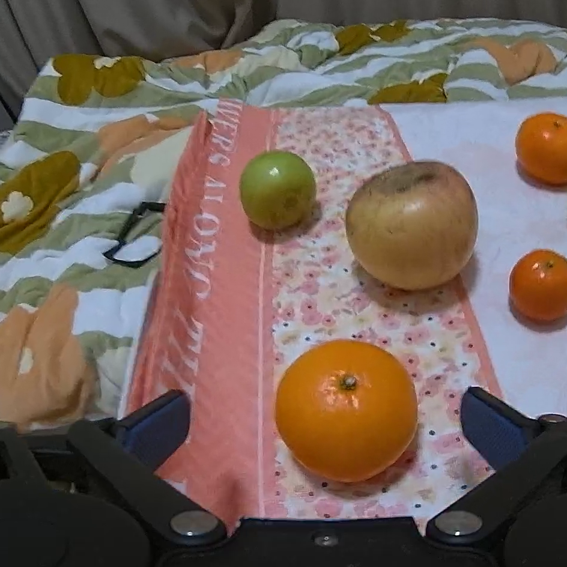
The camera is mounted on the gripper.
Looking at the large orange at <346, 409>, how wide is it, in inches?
About 2.2 inches.
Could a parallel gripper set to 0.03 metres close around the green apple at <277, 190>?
No.
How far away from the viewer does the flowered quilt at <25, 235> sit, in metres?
The depth is 0.715 metres.
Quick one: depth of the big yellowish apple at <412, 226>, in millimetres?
The camera is 211 millimetres from the big yellowish apple at <412, 226>.
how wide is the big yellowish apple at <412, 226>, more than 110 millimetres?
No.
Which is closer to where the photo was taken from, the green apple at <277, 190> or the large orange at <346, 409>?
Should be the large orange.
